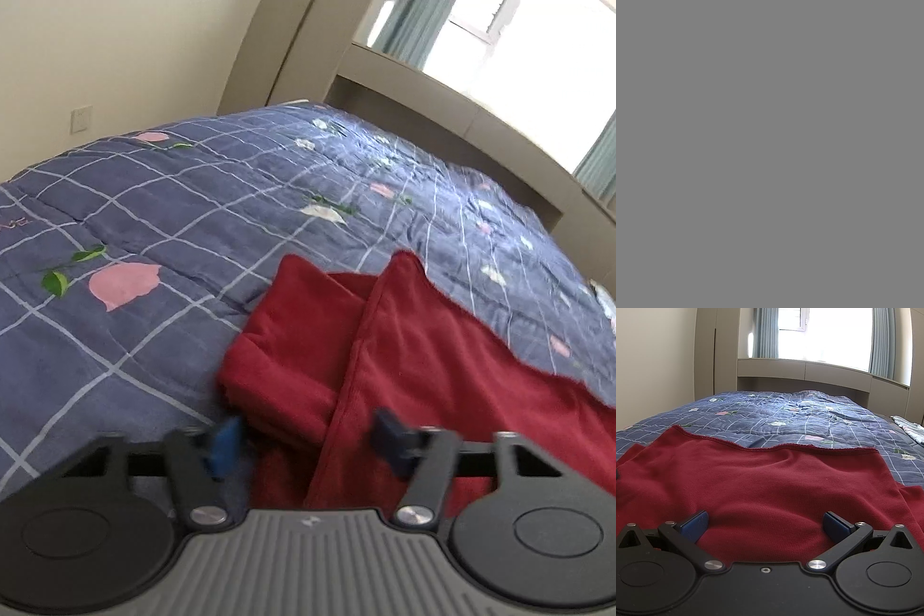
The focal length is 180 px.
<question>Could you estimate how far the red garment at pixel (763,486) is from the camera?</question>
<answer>The camera is 7 inches from the red garment at pixel (763,486).</answer>
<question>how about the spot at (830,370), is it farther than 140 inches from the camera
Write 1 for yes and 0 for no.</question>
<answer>0</answer>
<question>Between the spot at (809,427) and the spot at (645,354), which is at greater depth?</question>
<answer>The farther one is the spot at (645,354).</answer>
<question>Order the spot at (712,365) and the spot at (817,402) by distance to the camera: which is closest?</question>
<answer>That would be the spot at (817,402).</answer>
